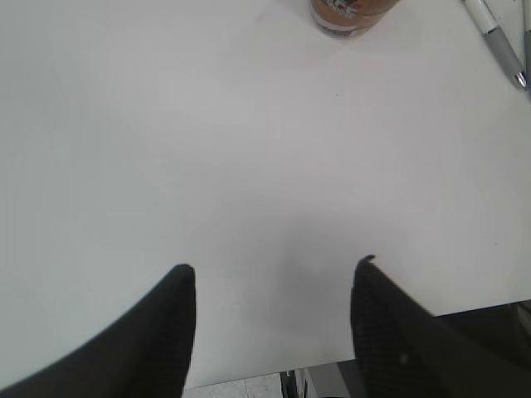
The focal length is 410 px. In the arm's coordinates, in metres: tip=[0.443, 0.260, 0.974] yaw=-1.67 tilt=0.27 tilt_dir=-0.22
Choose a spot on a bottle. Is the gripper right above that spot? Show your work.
Bottle: pixel (342, 16)
Going straight down, the gripper lands at: (261, 198)
Error right in the picture ≈ 0.051 m
Error up in the picture ≈ 0.130 m
Picture right, in the arm's axes = (cos(yaw), sin(yaw)) = (cos(-1.67), sin(-1.67)) = (-0.099, -0.995)
Picture up, in the arm's axes = (-sin(yaw), cos(yaw)) = (0.995, -0.099)
Move = error right × picture right + error up × picture up = 0.051 × (-0.099, -0.995) + 0.130 × (0.995, -0.099) = (0.124, -0.064) m
Goal = tip + move = (0.443, 0.260) + (0.124, -0.064) = (0.567, 0.196) m
Length of the move = √(0.124² + (-0.064)²) = 0.140 m
Lined up (within 0.02 m)? 0.140 ≥ 0.02, so no
